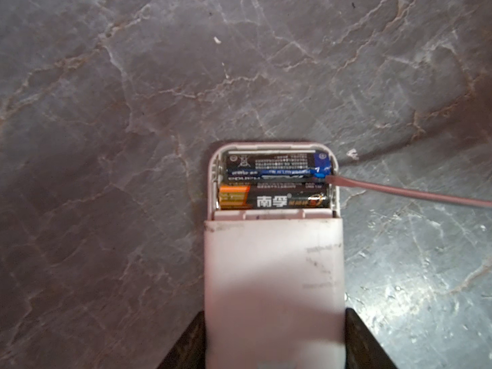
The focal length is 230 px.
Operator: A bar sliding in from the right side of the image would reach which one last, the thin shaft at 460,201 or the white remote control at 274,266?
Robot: the white remote control
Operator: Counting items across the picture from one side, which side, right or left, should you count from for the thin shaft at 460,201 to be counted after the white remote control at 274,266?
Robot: left
